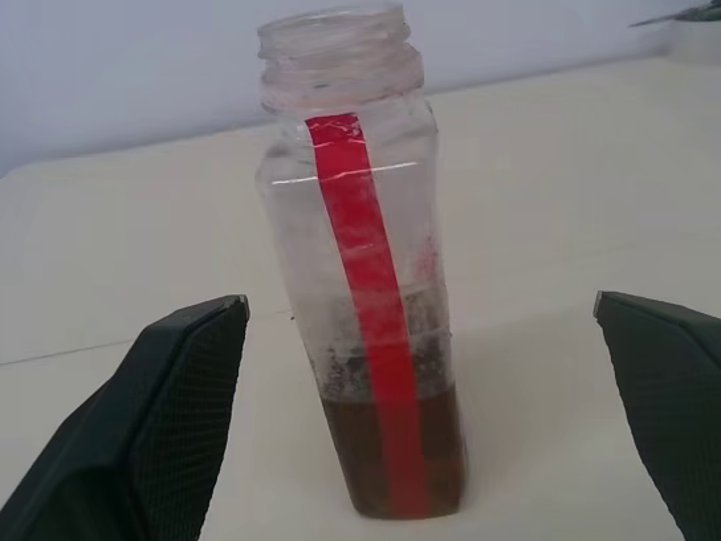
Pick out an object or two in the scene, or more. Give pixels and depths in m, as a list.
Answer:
- drink [395, 455]: 0.168 m

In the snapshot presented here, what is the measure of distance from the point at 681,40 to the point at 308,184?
61.1 centimetres

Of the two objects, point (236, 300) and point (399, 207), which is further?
point (399, 207)

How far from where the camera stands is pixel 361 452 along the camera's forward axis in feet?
0.557

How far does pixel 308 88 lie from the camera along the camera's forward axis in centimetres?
12.5

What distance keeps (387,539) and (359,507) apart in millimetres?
14

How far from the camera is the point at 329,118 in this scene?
126 mm

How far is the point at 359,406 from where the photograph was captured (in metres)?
0.161

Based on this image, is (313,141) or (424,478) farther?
(424,478)

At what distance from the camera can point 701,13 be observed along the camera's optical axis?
21.65 inches

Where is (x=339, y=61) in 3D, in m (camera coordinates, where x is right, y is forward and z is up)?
(-0.005, 0.122, 0.049)

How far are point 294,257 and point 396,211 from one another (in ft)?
0.100

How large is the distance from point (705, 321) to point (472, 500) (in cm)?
13.0

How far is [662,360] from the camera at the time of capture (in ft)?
0.257

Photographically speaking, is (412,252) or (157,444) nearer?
(157,444)

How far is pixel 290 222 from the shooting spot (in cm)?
13.4

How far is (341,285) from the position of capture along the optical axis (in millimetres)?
142

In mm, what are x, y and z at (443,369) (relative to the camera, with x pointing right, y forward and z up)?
(25, 159, -30)
